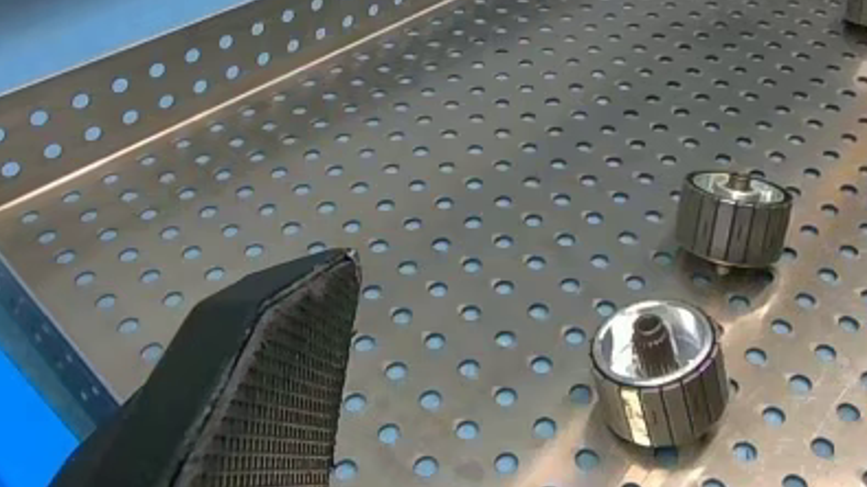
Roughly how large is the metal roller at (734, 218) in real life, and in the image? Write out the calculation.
True size ≈ 3.2 cm
Endpoints: (680, 209), (786, 227)
Size in the image = √((786 - 680)² + (227 - 209)²) = 108 px
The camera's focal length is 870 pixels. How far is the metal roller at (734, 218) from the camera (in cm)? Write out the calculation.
Depth = focal length × true size / size in the image = 870 × 3.2 / 108 = 25.8 cm
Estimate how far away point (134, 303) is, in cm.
26.3
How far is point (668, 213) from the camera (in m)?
0.301
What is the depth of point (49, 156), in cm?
30.6
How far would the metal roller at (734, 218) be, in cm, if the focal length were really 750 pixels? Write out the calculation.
Depth = focal length × true size / size in the image = 750 × 3.2 / 108 = 22.2 cm
